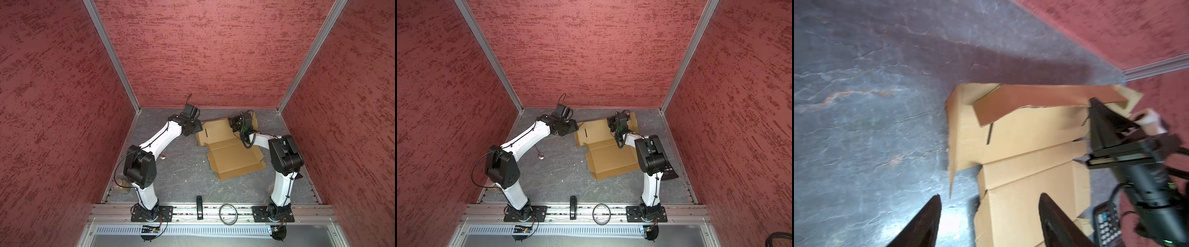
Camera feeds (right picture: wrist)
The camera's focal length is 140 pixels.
Distance from the claw tips to the tan paper box at <1029, 137> is estimated at 0.214m.
